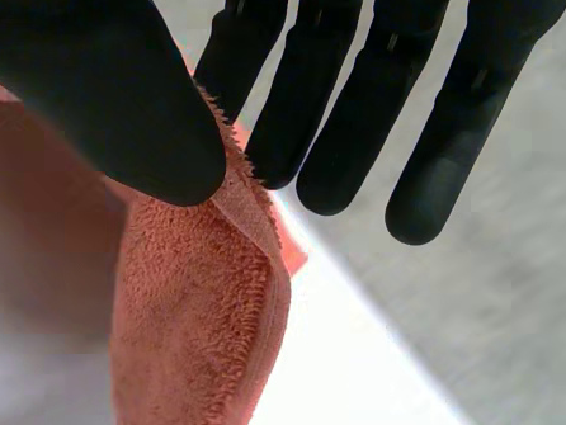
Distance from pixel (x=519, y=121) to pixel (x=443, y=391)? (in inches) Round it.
13
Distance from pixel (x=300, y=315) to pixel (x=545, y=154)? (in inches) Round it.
13
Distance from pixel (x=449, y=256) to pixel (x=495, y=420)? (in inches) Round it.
8
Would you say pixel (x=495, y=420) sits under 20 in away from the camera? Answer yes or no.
No.
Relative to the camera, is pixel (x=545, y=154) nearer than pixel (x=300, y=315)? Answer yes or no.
No.
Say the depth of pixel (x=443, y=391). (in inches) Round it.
24
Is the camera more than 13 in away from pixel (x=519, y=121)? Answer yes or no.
Yes.
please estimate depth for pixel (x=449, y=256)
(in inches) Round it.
24
